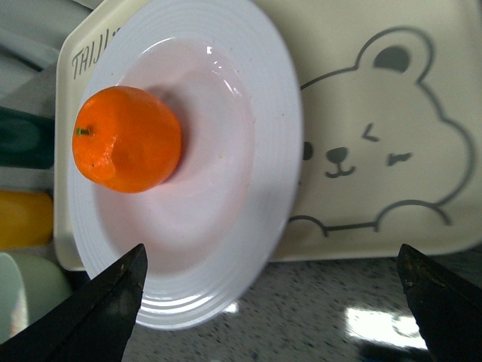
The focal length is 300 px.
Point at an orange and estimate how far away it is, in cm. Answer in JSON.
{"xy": [126, 139], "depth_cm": 17.9}
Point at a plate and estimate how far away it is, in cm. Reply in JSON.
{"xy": [213, 56], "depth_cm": 19.8}
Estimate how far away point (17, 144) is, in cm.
32.6
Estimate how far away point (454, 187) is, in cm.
12.3
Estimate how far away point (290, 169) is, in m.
0.14
